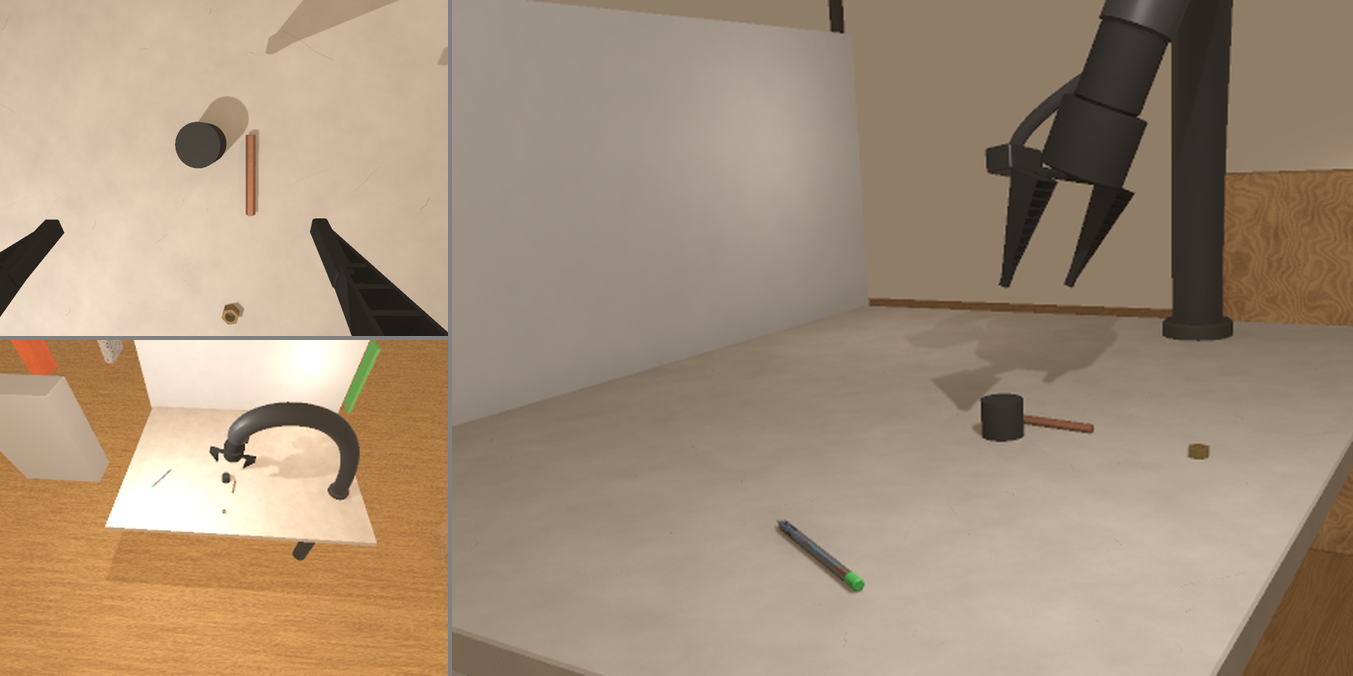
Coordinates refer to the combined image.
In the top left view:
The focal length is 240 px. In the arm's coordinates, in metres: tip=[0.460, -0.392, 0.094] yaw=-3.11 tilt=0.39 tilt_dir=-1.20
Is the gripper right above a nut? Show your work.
Nut: at (228, 318)
Going straight down, the gripper lands at: (228, 173)
Error right in the image ≈ -0.001 m
Error up in the image ≈ -0.154 m
Image right, in the arm's axes = (cos(yaw), sin(yaw)) = (cos(-3.11), sin(-3.11)) = (-1.000, -0.032)
Image up, in the arm's axes = (-sin(yaw), cos(yaw)) = (0.032, -1.000)
Move = error right × image right + error up × image up = -0.001 × (-1.000, -0.032) + (-0.154) × (0.032, -1.000) = (-0.004, 0.154) m
Target = tip + move = (0.460, -0.392) + (-0.004, 0.154) = (0.456, -0.238) m
Length of the move = √((-0.004)² + 0.154²) = 0.154 m
Lined up (within 0.02 m)? 0.154 ≥ 0.02, so no
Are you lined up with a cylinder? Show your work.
Cylinder: at (200, 144)
Going straight down, the gripper lands at: (228, 173)
Error right in the image ≈ -0.019 m
Error up in the image ≈ 0.030 m
Image right, in the arm's axes = (cos(yaw), sin(yaw)) = (cos(-3.11), sin(-3.11)) = (-1.000, -0.032)
Image up, in the arm's axes = (-sin(yaw), cos(yaw)) = (0.032, -1.000)
Move = error right × image right + error up × image up = -0.019 × (-1.000, -0.032) + 0.030 × (0.032, -1.000) = (0.020, -0.029) m
Target = tip + move = (0.460, -0.392) + (0.020, -0.029) = (0.480, -0.421) m
Length of the move = √(0.020² + (-0.029)²) = 0.035 m
Lined up (within 0.02 m)? 0.035 ≥ 0.02, so no
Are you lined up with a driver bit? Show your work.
Driver bit: at (251, 174)
Going straight down, the gripper lands at: (228, 173)
Error right in the image ≈ 0.021 m
Error up in the image ≈ 0.000 m
Image right, in the arm's axes = (cos(yaw), sin(yaw)) = (cos(-3.11), sin(-3.11)) = (-1.000, -0.032)
Image up, in the arm's axes = (-sin(yaw), cos(yaw)) = (0.032, -1.000)
Move = error right × image right + error up × image up = 0.021 × (-1.000, -0.032) + 0.000 × (0.032, -1.000) = (-0.021, -0.001) m
Target = tip + move = (0.460, -0.392) + (-0.021, -0.001) = (0.439, -0.393) m
Length of the move = √((-0.021)² + (-0.001)²) = 0.021 m
Lined up (within 0.02 m)? 0.021 ≥ 0.02, so no
